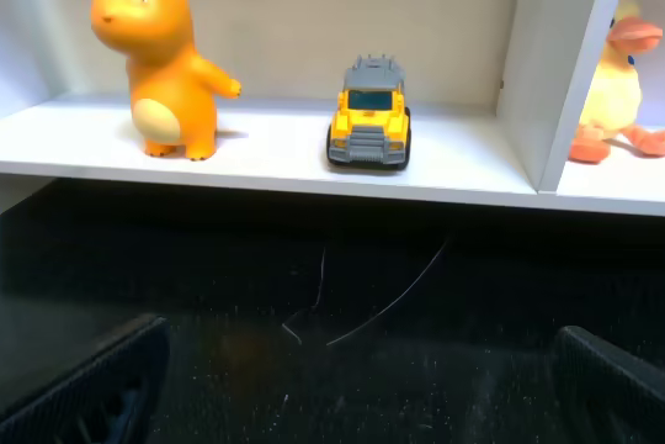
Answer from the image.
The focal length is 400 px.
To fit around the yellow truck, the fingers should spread 53mm.
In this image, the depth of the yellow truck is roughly 288mm.
